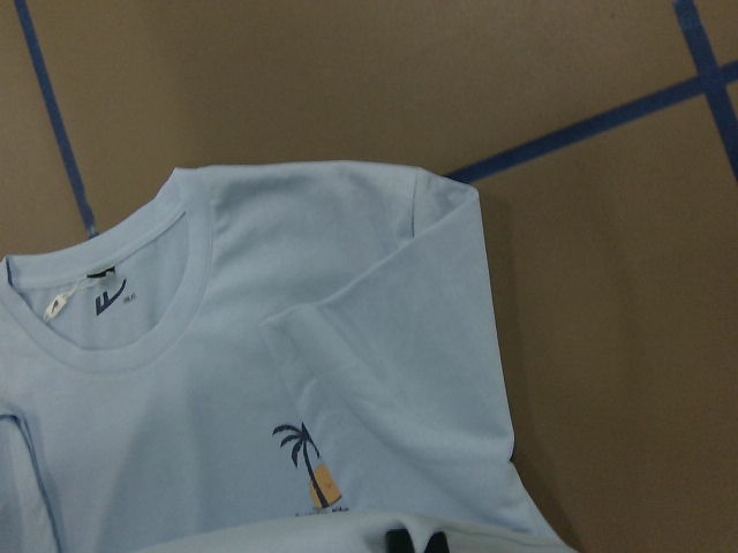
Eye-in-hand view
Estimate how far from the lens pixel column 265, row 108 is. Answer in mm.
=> 342 millimeters
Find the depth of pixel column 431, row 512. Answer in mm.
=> 320 millimeters
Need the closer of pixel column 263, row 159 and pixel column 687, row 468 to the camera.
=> pixel column 687, row 468
